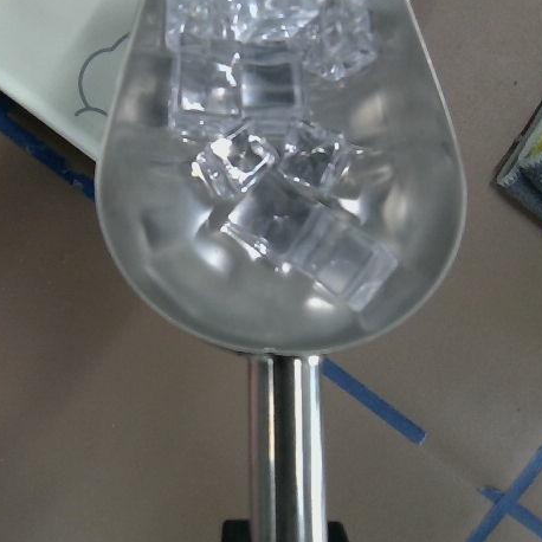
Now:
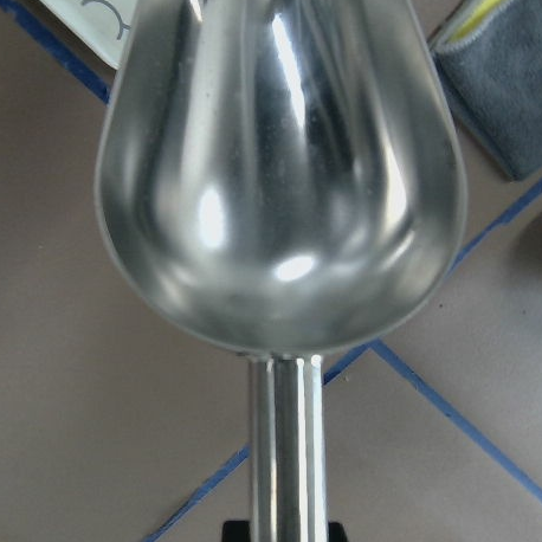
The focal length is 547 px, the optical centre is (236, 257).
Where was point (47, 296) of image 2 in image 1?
[122, 485]
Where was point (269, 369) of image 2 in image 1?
moved
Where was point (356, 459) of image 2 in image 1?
out of view
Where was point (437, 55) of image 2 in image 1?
[521, 169]
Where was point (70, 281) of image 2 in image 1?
[146, 463]
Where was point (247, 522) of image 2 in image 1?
on the gripper
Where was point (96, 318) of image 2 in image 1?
[178, 507]
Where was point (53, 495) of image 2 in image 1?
out of view
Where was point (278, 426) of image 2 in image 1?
moved
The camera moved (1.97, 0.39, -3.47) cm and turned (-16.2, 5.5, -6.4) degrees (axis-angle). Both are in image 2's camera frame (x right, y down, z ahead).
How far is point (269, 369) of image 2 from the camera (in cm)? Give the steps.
In image 1: it moved, so can't triangulate
Depth ≈ 13.0 cm
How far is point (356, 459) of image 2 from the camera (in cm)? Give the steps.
In image 1: out of view, so can't triangulate
Depth ≈ 47.4 cm
